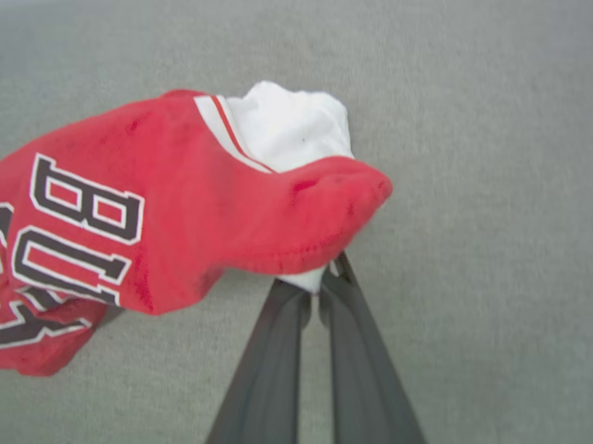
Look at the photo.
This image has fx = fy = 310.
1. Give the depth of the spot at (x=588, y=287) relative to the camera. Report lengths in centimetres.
17.9 cm
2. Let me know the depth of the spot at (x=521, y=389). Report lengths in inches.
6.7 in
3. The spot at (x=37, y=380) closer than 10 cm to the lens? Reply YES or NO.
NO
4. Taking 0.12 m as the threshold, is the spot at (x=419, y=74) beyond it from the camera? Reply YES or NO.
YES
